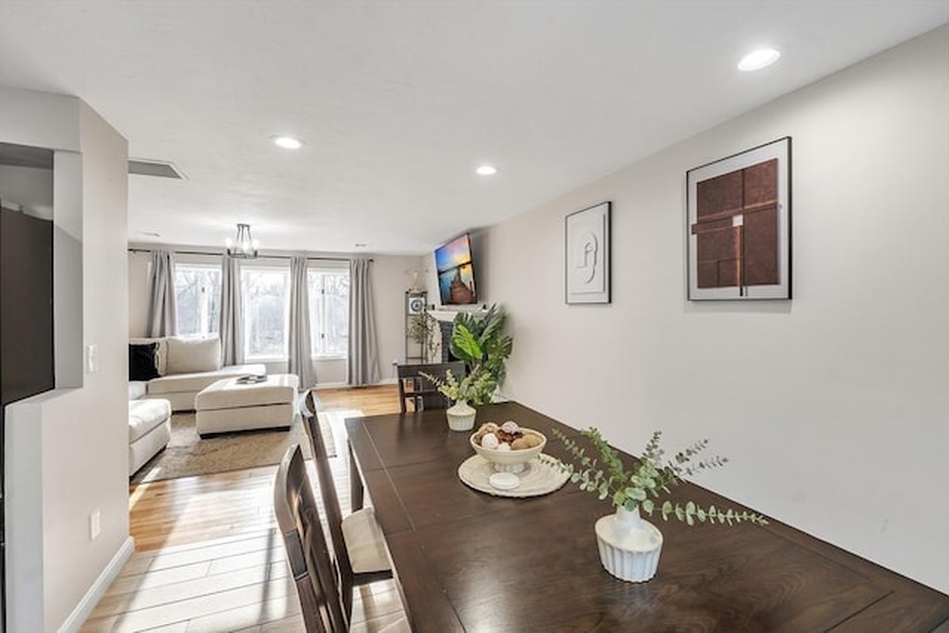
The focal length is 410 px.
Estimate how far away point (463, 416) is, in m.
2.025
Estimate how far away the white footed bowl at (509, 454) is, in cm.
143.4
